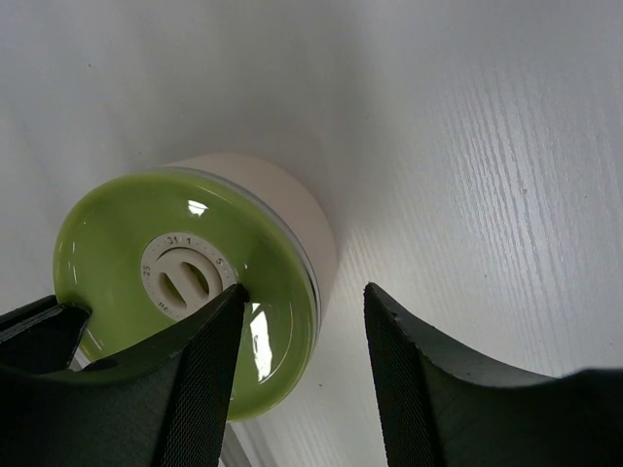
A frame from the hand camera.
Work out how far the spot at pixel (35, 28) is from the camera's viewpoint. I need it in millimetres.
202mm, roughly.
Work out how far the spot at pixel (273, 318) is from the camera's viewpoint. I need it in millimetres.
152mm, roughly.
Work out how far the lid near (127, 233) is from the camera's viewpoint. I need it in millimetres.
150mm, roughly.
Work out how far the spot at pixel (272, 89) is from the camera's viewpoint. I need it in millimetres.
188mm, roughly.
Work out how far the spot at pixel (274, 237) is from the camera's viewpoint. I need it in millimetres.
139mm, roughly.
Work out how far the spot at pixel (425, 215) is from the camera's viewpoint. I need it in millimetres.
194mm, roughly.
